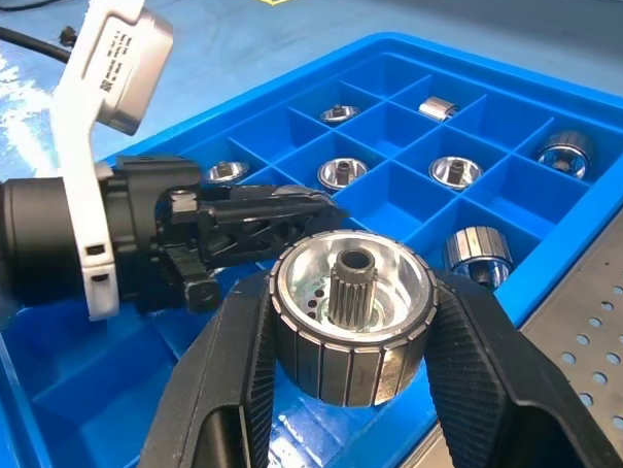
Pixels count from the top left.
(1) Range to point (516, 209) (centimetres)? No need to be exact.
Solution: 26 centimeters
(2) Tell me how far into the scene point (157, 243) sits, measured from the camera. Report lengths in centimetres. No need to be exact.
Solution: 15 centimeters
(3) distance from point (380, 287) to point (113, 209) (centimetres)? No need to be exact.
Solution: 10 centimeters
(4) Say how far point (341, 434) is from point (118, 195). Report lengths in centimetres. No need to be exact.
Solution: 14 centimeters
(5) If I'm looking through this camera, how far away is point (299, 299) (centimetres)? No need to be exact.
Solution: 9 centimeters
